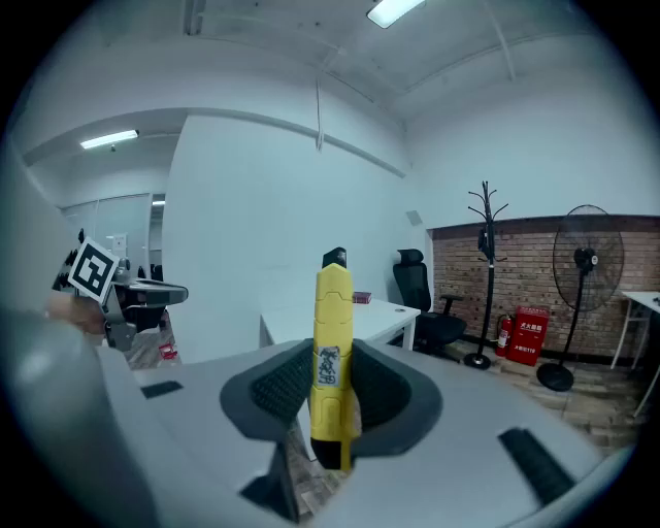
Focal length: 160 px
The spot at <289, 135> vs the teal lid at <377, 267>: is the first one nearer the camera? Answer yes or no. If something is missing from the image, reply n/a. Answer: n/a
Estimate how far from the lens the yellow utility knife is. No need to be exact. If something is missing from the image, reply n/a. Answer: about 10 cm
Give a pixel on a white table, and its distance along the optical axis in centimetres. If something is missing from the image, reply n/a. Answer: <360, 320>, 82 cm
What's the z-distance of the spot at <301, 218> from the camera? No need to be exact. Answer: about 113 cm
